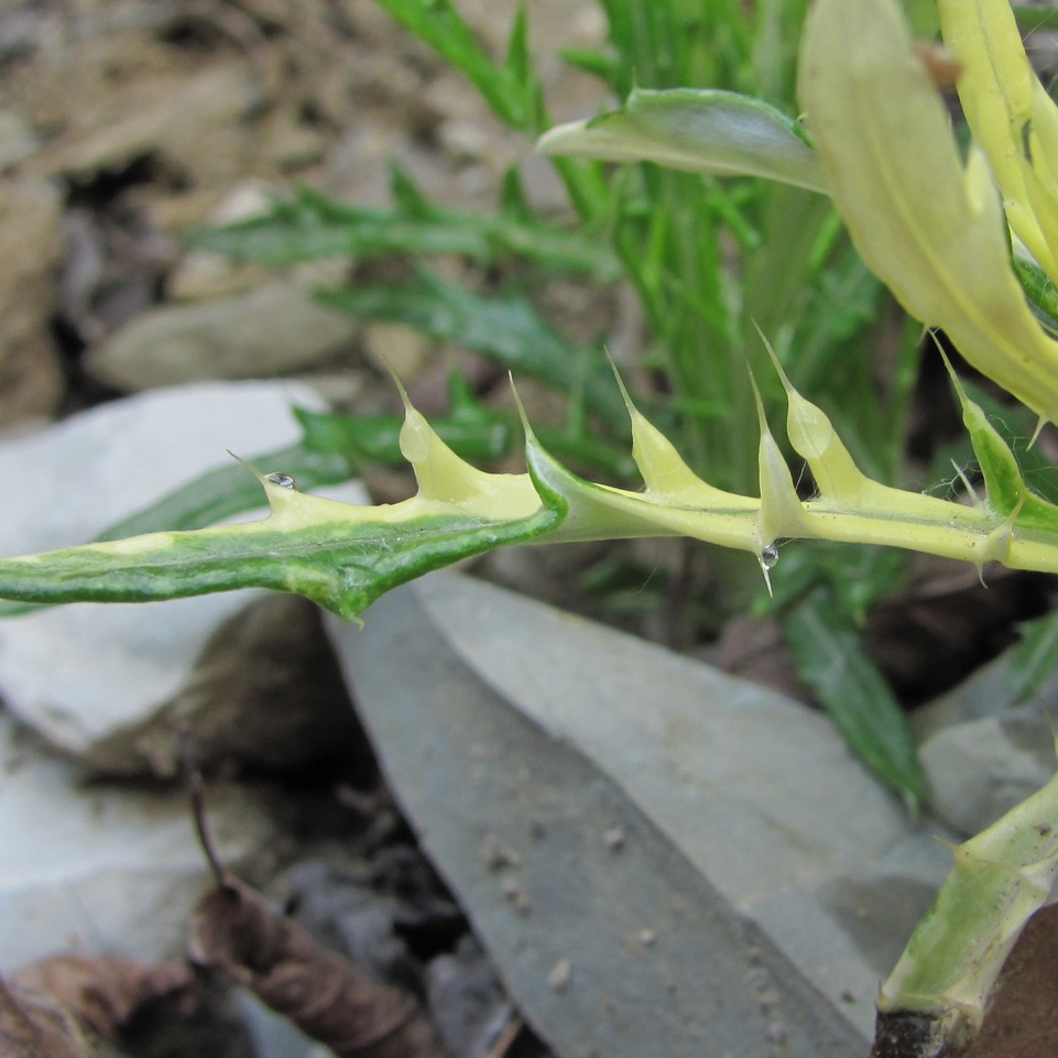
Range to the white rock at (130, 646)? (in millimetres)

Around 237 millimeters.

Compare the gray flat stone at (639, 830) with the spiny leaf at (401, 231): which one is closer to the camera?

the gray flat stone

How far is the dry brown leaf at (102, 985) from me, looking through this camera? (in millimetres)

It's roughly 202 millimeters from the lens.

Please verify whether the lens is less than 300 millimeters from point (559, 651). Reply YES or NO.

YES

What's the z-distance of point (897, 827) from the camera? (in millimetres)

About 200 millimeters from the camera.

